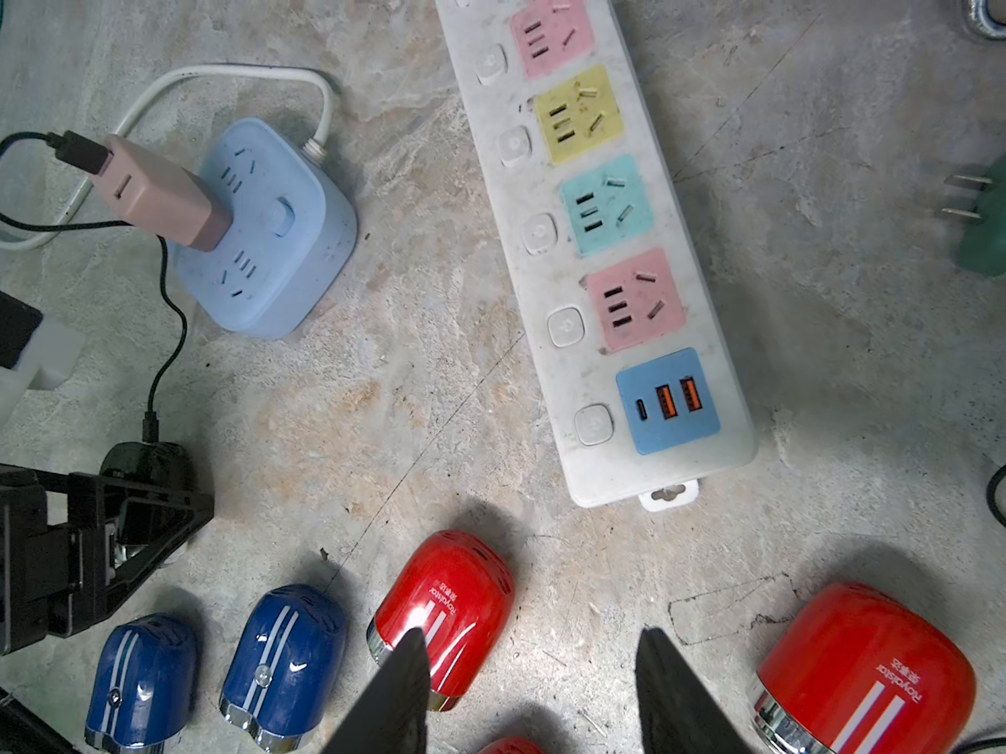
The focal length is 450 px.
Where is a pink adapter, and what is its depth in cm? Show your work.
Position in the image: (158, 187)
Edges: (144, 229), (177, 164)
Apparent size = sqrt((177 - 144)^2 + (229 - 164)^2) = 73 px
Actual size ≈ 3.4 cm
Distance = focal length * actual size / apparent size = 450 * 3.4 / 73 = 21.0 cm
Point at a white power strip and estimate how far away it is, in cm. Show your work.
Position in the image: (631, 461)
Edges: (507, 267), (684, 218)
Apparent size = sqrt((684 - 507)^2 + (267 - 218)^2) = 184 px
Actual size ≈ 7.8 cm
Distance = focal length * actual size / apparent size = 450 * 7.8 / 184 = 19.1 cm
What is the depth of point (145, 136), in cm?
31.8
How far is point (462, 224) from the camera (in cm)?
24.8
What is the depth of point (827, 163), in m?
0.203
